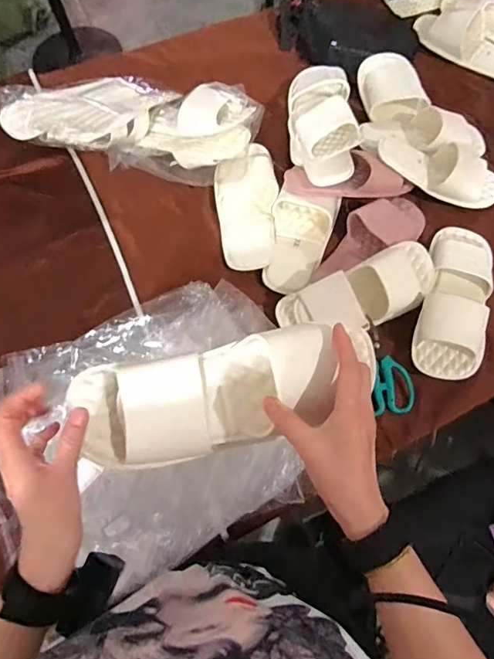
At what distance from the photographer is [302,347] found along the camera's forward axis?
16.45 inches

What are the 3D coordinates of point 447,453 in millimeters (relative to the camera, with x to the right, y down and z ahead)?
(613, 381, 1379)

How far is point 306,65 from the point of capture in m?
0.963

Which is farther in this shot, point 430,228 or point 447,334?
point 430,228

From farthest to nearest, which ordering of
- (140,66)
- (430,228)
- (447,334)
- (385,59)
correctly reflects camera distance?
(140,66) → (385,59) → (430,228) → (447,334)

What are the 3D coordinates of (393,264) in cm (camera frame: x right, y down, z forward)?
(22.2, -9.8, 68.4)

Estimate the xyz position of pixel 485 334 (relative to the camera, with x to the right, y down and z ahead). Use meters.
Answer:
(0.364, 0.008, 0.687)

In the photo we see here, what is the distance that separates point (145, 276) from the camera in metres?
0.787

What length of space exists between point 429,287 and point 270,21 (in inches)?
29.01

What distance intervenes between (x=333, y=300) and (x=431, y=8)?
2.608ft

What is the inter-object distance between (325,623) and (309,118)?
72.3cm

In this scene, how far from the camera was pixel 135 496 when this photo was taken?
0.622 meters

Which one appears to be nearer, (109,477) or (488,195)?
(109,477)

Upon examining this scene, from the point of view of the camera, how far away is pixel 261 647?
284 mm

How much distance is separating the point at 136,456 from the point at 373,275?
1.414 feet

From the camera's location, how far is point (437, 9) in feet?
3.258

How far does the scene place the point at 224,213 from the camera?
2.634ft

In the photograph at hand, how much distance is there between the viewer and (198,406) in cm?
43.2

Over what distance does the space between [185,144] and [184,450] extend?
58.6 cm

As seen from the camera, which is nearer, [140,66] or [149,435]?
[149,435]

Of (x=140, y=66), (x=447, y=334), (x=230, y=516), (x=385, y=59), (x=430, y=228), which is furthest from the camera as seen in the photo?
(x=140, y=66)

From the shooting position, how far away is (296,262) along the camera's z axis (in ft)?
2.518

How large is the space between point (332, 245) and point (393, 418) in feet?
1.021
